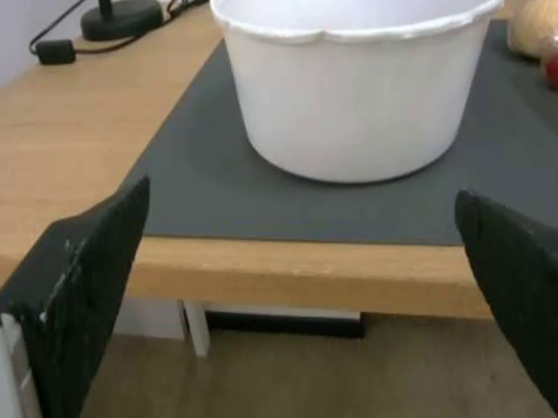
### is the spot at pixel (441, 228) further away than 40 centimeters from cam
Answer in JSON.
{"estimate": false}

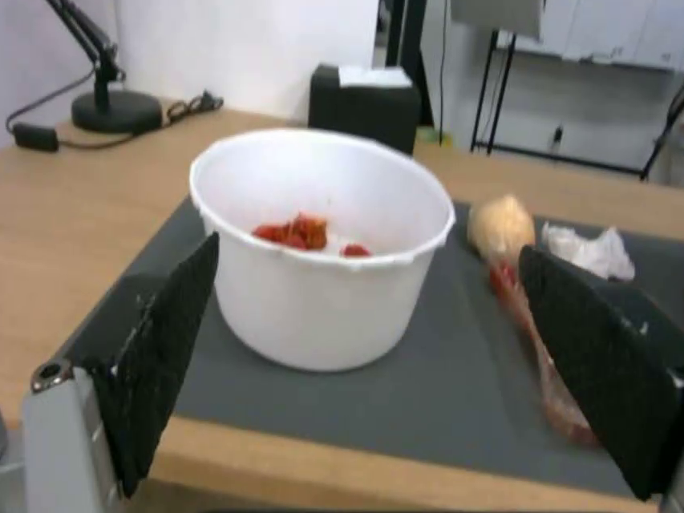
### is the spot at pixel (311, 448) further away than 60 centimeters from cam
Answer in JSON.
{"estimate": false}

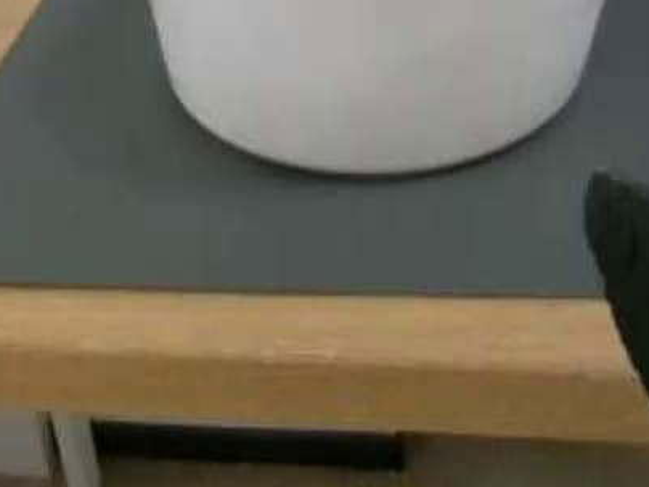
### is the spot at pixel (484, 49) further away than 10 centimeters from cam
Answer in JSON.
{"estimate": true}

